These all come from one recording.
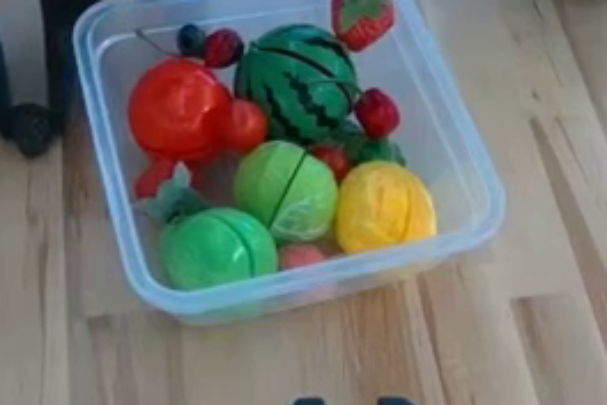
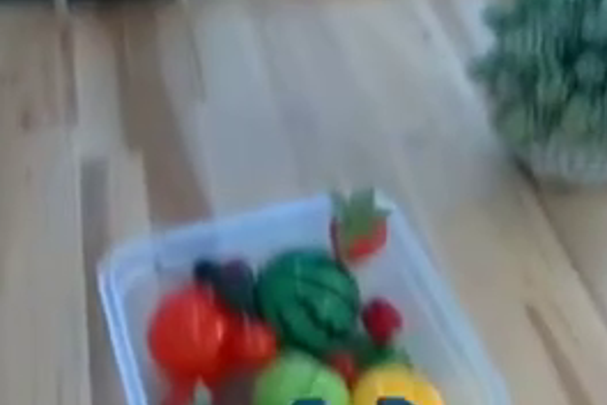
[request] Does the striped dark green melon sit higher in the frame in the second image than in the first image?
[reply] no
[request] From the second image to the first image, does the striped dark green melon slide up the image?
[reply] yes
